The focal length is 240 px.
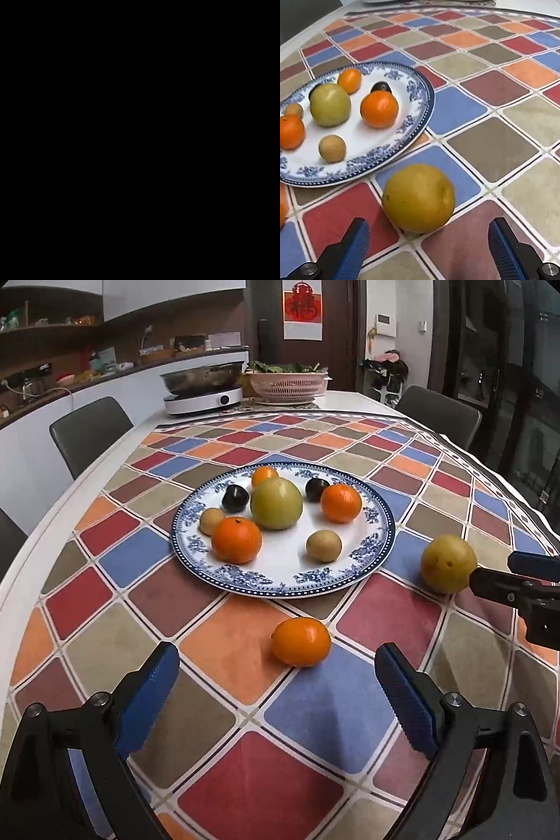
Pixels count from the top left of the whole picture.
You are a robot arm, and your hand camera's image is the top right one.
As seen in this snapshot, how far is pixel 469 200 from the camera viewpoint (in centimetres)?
18.3

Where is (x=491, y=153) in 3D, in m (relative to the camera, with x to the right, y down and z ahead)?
(0.065, 0.012, 0.215)

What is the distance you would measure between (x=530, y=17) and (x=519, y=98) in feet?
1.325

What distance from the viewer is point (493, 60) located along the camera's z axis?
342 mm

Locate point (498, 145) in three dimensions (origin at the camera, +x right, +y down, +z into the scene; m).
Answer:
(0.075, 0.005, 0.220)

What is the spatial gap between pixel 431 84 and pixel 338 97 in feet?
0.397

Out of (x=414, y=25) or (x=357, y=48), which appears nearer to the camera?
(x=357, y=48)

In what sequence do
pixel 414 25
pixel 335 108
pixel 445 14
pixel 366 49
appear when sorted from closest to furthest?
pixel 335 108, pixel 366 49, pixel 414 25, pixel 445 14

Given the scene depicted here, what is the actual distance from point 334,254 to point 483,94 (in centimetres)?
24.6

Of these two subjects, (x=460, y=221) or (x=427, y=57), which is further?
(x=427, y=57)

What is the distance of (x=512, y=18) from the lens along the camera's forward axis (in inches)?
20.01

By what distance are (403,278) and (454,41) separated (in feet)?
1.268

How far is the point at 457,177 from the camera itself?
20.0 centimetres

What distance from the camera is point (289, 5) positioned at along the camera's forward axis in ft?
2.411

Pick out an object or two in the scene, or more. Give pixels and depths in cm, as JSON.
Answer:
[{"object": "blue-and-white plate", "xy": [414, 84], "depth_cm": 28.8}, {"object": "loose yellow fruit", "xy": [418, 198], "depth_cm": 14.1}]

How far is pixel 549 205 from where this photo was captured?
169mm

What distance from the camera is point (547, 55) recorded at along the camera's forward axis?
35.4 centimetres

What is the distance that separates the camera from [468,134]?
0.770 feet
